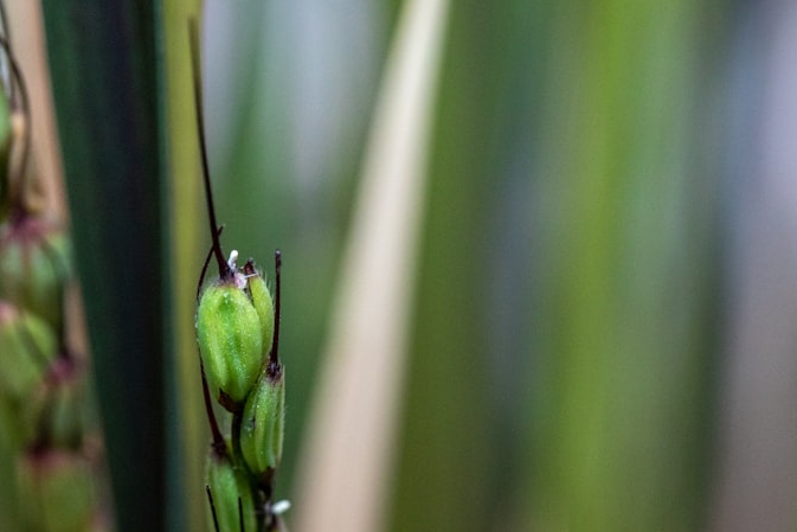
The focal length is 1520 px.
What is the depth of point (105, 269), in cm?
10.3
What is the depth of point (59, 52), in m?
0.10
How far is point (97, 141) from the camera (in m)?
0.10
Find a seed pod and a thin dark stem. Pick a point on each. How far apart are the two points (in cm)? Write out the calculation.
Seed pod: pixel (230, 338), depth: about 8.5 cm
Thin dark stem: pixel (203, 148), depth: about 9.3 cm
Offset across the image: about 1.2 cm
Depth offset = 9.3 - 8.5 = 0.8 cm
Straight-line distance = sqrt(offset across the image^2 + depth offset^2) = sqrt(1.2^2 + 0.8^2) = 1.4 cm
